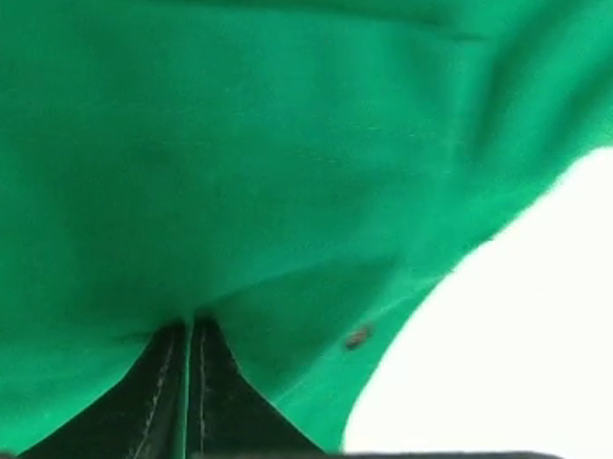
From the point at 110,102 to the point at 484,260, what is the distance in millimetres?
107

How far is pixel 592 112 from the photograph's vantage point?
0.512ft

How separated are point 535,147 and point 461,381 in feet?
0.299

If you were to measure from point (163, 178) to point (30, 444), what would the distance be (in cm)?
7.8

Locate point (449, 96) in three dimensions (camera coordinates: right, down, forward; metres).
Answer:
(0.028, -0.026, 0.140)

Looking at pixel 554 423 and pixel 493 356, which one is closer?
pixel 493 356

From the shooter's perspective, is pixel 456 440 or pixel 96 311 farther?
pixel 456 440

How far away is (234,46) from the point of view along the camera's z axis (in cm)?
11.8

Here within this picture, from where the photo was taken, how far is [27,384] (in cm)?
14.1

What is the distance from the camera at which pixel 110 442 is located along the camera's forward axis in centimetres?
8.0

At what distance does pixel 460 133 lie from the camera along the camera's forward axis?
0.147 m

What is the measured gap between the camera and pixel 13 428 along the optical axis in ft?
0.491

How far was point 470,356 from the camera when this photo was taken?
0.212m

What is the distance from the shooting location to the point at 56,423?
0.504ft

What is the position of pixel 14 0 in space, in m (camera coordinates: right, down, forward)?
(-0.044, -0.035, 0.100)

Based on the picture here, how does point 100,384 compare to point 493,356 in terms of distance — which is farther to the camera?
point 493,356

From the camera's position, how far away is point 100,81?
112mm

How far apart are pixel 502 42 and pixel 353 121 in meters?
0.033

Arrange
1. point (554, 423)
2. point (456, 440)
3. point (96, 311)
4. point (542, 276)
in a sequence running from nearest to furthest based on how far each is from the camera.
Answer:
point (96, 311), point (542, 276), point (456, 440), point (554, 423)

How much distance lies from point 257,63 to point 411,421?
0.146 meters

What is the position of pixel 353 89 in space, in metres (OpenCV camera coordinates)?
(0.008, -0.026, 0.130)

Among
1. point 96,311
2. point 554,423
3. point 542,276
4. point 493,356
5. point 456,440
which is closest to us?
point 96,311

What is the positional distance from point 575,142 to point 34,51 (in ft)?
0.379
